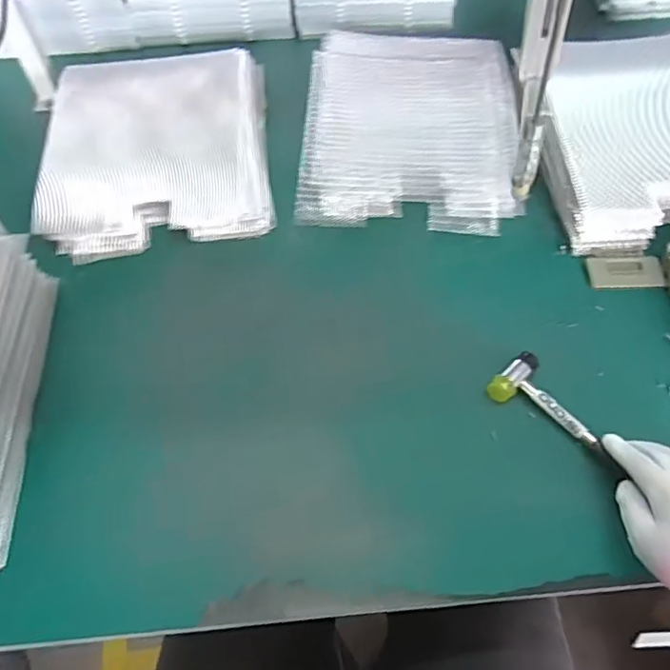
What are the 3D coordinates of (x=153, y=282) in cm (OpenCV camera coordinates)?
(-23.3, -6.8, 71.5)

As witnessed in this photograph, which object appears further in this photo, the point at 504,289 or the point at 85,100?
the point at 85,100

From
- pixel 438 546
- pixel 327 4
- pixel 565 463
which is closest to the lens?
pixel 565 463

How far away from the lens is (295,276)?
0.760 meters

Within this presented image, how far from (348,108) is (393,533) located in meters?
0.559

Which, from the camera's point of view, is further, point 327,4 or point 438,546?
point 327,4

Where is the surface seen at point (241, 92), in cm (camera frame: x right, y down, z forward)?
(-13.1, -33.7, 77.4)

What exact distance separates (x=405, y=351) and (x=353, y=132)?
0.972ft

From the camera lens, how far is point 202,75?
2.605ft

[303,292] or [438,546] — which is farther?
[303,292]

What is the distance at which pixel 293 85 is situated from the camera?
847 mm

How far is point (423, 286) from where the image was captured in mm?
730

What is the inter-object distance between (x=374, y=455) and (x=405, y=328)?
17.4 cm

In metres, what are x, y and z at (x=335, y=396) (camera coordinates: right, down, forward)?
(0.001, 0.084, 0.760)

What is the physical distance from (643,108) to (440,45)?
31.1 cm

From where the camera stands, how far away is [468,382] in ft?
2.300

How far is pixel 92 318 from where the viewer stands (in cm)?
68.8

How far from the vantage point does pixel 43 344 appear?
60.3 cm

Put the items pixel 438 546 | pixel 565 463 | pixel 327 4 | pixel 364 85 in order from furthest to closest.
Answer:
pixel 327 4 > pixel 364 85 > pixel 438 546 > pixel 565 463

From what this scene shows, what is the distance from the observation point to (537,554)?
24.80 inches

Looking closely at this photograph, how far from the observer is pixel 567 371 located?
0.628 metres

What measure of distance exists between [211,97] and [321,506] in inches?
22.73

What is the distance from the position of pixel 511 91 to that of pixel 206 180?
43.6 cm
